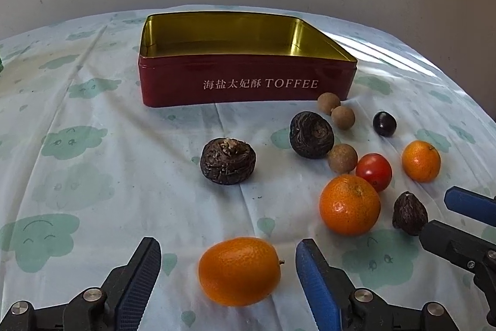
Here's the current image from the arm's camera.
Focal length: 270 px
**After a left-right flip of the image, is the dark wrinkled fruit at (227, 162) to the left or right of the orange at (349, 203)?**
right

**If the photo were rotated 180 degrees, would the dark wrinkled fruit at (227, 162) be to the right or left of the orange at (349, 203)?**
right

